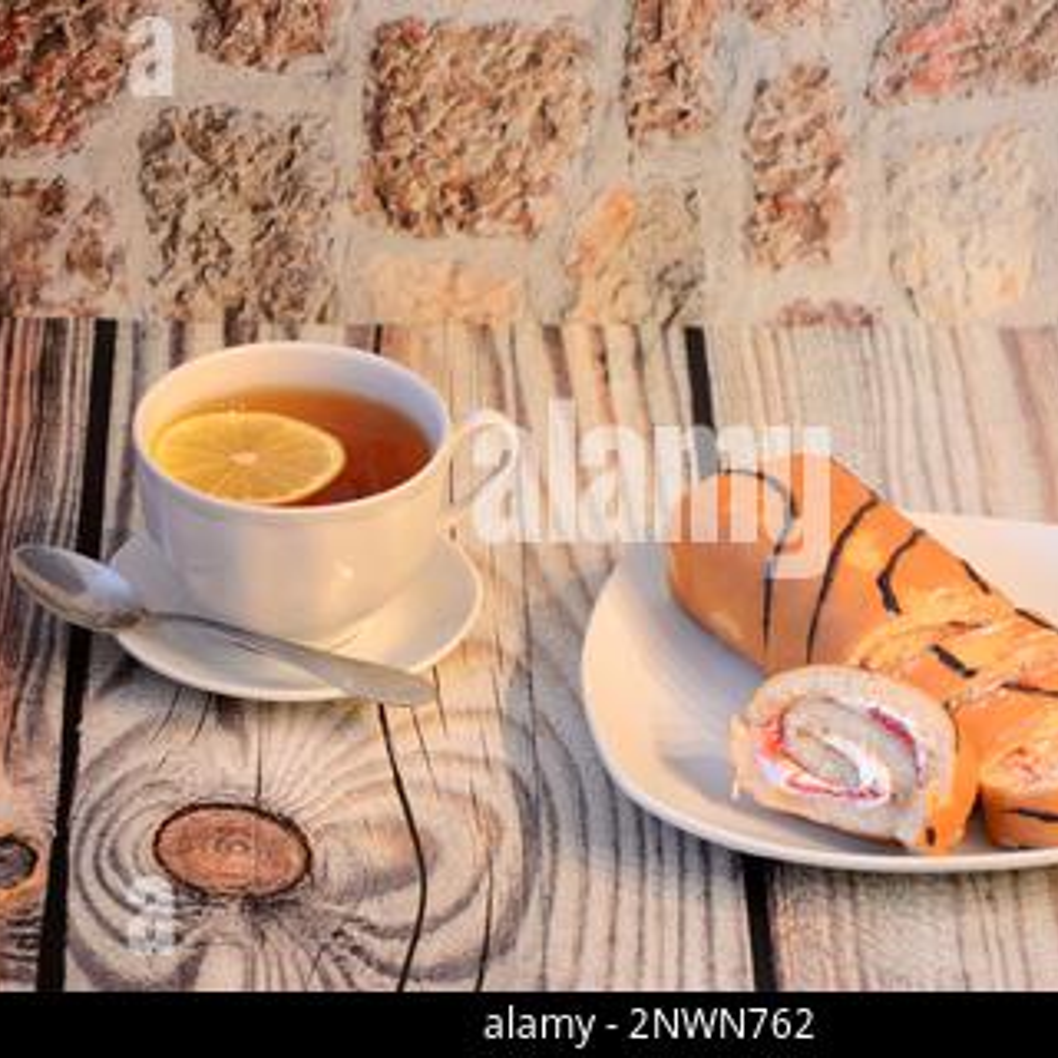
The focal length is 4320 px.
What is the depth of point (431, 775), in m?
1.31
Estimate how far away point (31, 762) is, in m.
1.31
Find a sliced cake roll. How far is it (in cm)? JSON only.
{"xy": [920, 643], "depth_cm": 129.9}
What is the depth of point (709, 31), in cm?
145.8
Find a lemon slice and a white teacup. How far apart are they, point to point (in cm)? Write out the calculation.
Lemon slice: at (249, 457), depth ≈ 131.0 cm
White teacup: at (305, 540), depth ≈ 128.5 cm
Offset in the image plane ≈ 3.1 cm
Depth offset = 131.0 - 128.5 = 2.5 cm
Straight-line distance = √(offset in the image plane² + depth offset²) = √(3.1² + 2.5²) = 4.0 cm
